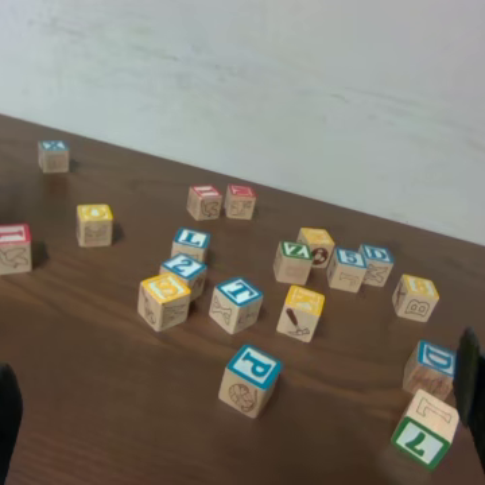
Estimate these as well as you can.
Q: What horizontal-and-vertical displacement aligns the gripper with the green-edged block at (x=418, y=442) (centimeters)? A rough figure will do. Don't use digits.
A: Right twelve centimetres / down seventeen centimetres.
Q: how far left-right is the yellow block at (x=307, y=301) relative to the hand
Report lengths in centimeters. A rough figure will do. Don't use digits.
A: Right six centimetres.
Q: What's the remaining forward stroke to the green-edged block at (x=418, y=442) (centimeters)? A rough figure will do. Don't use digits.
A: Thirteen centimetres.
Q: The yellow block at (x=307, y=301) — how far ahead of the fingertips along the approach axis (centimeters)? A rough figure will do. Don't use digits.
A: Twenty-four centimetres.
